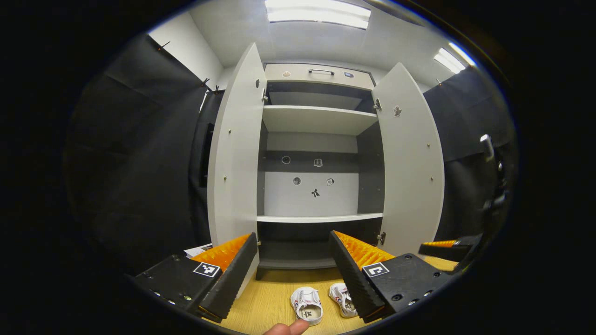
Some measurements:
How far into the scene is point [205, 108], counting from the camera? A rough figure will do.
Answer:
approx. 93 cm
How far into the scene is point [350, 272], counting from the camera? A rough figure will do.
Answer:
approx. 8 cm
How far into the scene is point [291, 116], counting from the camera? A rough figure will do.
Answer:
approx. 56 cm
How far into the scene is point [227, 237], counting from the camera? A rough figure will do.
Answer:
approx. 23 cm
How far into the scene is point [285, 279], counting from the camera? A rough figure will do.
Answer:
approx. 44 cm
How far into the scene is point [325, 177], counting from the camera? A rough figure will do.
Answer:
approx. 72 cm
